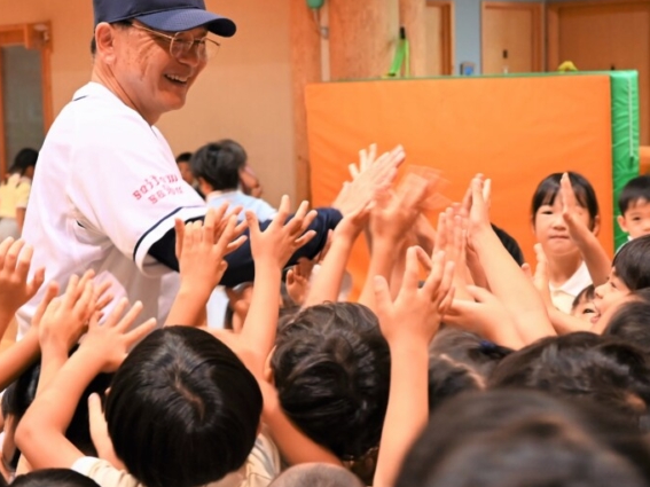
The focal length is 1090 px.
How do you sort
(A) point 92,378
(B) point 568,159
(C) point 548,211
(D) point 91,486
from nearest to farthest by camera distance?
(D) point 91,486
(A) point 92,378
(C) point 548,211
(B) point 568,159

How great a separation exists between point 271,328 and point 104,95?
57 cm

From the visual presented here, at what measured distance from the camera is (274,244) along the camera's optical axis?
6.73 ft

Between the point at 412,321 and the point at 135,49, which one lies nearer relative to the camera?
the point at 412,321

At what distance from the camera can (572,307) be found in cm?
329

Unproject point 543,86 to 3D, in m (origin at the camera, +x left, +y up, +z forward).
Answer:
(-1.13, 0.81, 5.53)

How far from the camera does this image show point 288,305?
2984 millimetres

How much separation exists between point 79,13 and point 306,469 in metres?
7.60

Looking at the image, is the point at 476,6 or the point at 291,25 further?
the point at 476,6

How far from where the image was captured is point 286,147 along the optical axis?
735 centimetres

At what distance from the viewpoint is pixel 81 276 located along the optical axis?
211cm

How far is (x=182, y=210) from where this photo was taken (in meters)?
1.97

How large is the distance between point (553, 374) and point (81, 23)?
25.4ft

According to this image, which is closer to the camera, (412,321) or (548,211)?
(412,321)

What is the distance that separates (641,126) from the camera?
30.3ft

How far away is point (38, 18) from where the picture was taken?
895 cm

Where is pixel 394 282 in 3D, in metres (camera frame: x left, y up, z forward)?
(-0.16, -0.09, 2.50)

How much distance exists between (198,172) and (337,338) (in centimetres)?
385

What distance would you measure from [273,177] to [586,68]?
377 centimetres

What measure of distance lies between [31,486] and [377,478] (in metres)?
0.46

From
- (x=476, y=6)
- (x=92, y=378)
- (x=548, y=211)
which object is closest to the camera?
(x=92, y=378)

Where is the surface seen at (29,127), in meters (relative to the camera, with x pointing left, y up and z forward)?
(2.56, 1.00, 9.43)

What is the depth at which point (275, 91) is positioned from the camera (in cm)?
734
